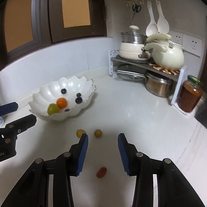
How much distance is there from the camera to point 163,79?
1.127ft

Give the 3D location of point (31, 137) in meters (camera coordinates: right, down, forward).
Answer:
(-0.255, 0.116, 0.263)

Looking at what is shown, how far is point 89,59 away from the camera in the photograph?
52.4cm

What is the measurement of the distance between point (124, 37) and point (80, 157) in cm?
51.7

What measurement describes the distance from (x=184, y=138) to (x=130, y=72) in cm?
38.4

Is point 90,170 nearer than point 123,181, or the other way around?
point 123,181

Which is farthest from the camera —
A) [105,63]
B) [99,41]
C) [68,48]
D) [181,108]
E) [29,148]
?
[105,63]

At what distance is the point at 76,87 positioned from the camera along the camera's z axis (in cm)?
45.6

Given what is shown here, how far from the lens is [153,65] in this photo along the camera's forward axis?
15.05 inches

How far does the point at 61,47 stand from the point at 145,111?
0.488 metres

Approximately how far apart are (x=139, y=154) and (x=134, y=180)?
162mm

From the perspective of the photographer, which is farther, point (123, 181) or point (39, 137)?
point (39, 137)

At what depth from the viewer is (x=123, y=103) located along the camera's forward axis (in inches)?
15.12

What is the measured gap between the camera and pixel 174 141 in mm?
222

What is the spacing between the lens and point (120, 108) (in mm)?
361

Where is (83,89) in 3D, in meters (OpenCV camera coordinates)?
(-0.090, -0.062, 0.430)

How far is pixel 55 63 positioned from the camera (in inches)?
17.10

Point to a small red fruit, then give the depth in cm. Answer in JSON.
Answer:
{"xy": [101, 172], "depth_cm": 17.6}
